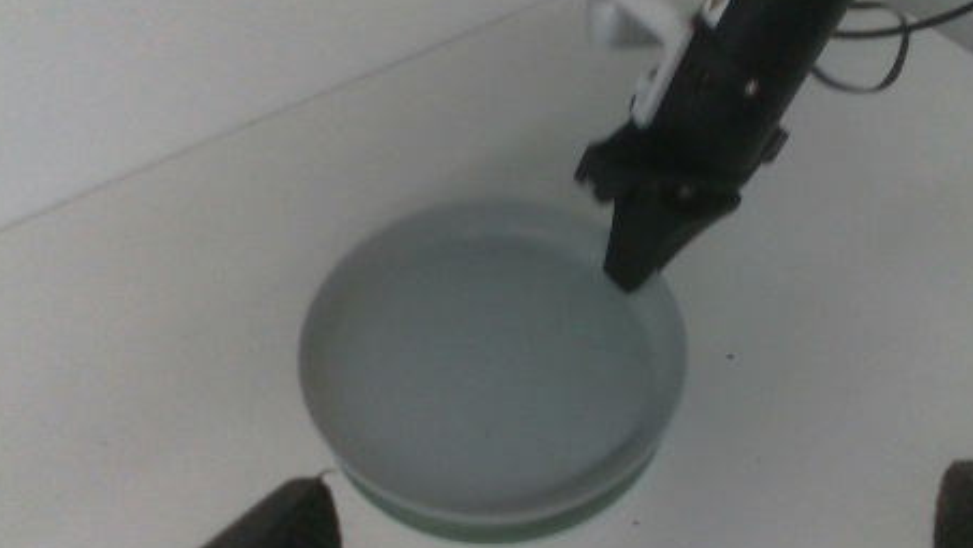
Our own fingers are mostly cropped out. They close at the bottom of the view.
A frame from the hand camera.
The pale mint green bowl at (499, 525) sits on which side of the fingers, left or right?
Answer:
left
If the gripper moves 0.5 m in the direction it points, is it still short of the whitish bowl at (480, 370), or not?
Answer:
No
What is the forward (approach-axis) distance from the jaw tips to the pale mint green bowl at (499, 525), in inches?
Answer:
11.9
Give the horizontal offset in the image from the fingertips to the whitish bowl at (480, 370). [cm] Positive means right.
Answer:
-6.9
